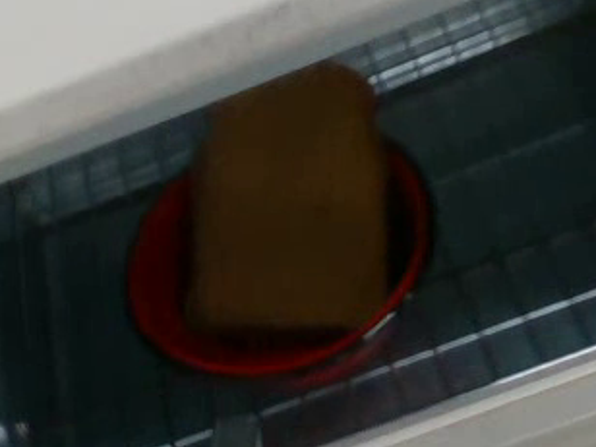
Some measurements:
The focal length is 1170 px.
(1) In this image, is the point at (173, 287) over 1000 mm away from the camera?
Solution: No.
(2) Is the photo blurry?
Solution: Yes, it's blurry.
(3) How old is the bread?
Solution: Can't tell from the photo.
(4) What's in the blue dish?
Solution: The dish is red, not blue, and it holds a brown slice that looks like bread.
